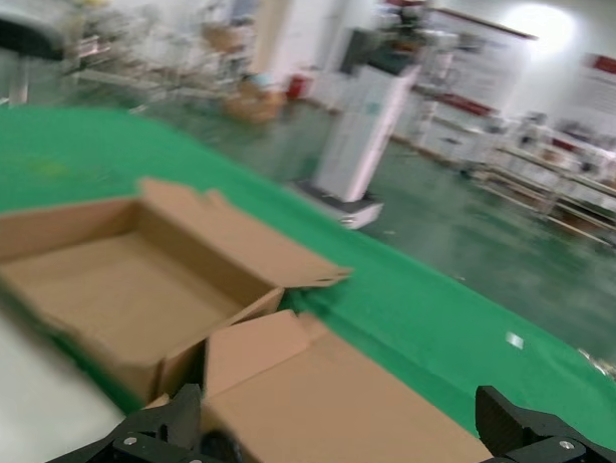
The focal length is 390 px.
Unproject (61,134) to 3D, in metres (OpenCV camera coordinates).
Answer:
(-0.478, -0.189, 0.755)

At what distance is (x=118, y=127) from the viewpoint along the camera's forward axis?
0.896 metres

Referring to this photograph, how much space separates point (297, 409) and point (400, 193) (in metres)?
4.174

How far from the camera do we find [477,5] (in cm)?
562.5

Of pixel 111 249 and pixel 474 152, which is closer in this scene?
pixel 111 249

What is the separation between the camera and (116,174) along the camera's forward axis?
26.98 inches

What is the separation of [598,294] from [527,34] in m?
3.885

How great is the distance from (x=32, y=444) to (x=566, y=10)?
274.58 inches

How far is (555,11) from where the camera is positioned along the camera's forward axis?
17.450 ft

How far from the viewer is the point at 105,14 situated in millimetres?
4196

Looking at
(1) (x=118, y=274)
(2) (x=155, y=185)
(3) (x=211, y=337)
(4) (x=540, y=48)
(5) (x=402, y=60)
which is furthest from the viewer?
(4) (x=540, y=48)

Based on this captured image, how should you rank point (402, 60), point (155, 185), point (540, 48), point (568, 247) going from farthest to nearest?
1. point (540, 48)
2. point (568, 247)
3. point (402, 60)
4. point (155, 185)

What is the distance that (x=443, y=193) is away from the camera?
194.23 inches

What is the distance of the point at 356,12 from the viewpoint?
616.1 cm

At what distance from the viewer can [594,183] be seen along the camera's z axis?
5.234 m

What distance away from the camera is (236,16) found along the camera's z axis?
5.464 meters

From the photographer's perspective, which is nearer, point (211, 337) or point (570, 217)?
point (211, 337)

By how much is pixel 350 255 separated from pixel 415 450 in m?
0.380

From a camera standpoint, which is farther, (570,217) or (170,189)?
(570,217)

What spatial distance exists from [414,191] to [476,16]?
3094 millimetres

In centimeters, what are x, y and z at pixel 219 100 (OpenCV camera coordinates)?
(-118.0, -173.4, 520.9)

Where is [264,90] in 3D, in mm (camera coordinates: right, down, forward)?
(-573, -1846, 5153)

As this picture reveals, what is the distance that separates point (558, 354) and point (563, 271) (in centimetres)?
383.5
